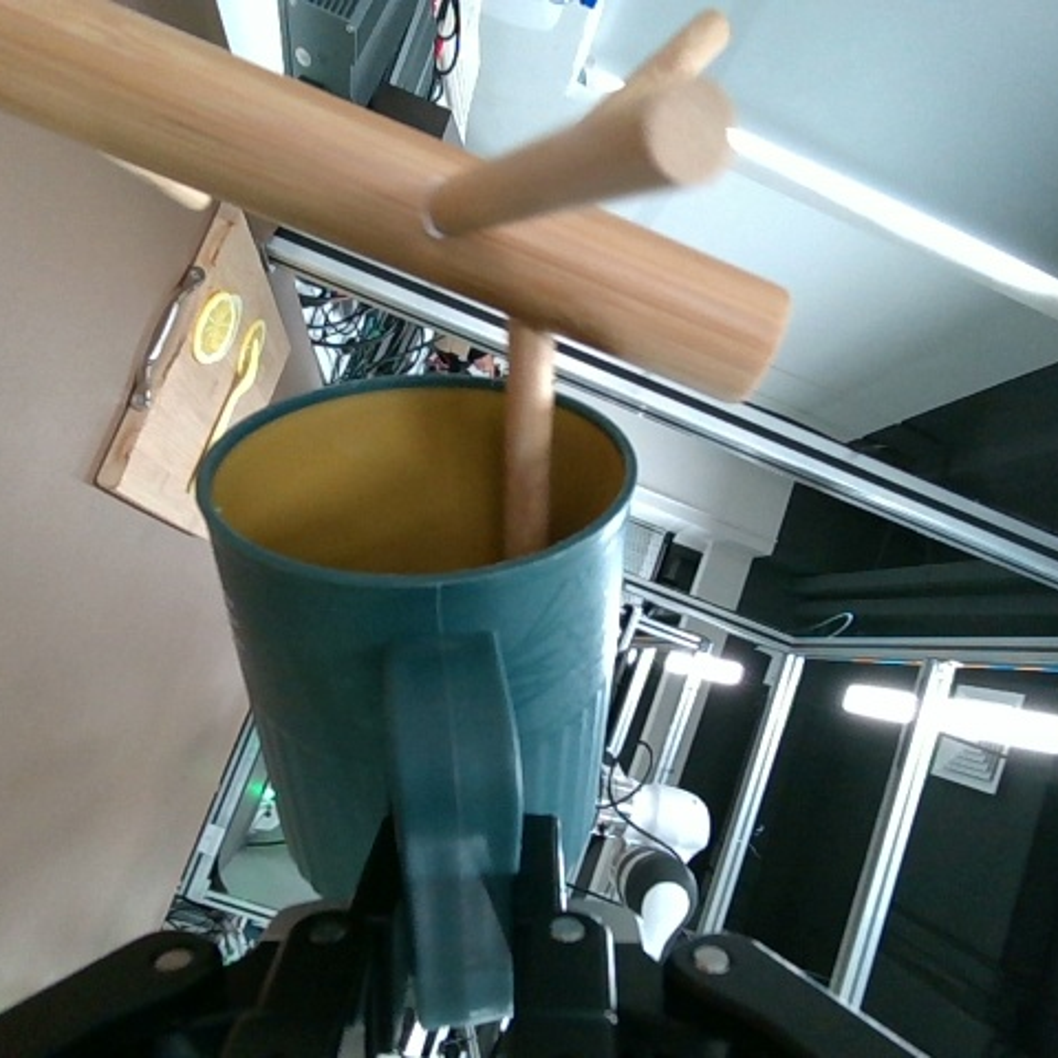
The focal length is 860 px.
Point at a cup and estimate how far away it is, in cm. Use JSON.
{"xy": [428, 677], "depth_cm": 12.9}
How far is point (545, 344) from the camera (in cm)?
16.5
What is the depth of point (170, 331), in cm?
63.3
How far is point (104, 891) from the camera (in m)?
1.161
